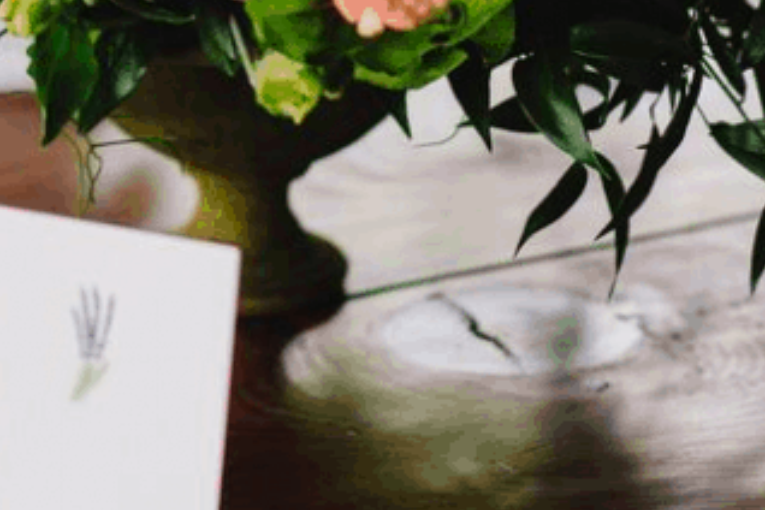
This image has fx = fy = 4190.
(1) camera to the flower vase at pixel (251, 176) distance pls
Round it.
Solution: 115 cm
